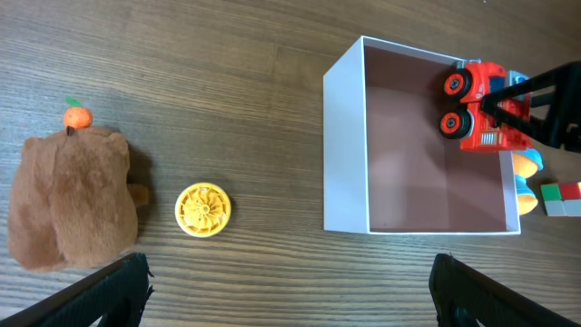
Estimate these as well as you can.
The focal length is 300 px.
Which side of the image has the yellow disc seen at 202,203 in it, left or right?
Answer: Left
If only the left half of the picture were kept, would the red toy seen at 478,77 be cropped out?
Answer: Yes
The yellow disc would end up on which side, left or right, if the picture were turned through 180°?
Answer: Right
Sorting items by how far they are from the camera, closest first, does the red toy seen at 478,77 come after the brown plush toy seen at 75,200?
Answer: Yes
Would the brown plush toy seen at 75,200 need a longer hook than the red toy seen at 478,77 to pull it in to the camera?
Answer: No
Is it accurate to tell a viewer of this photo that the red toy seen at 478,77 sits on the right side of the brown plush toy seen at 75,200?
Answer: Yes
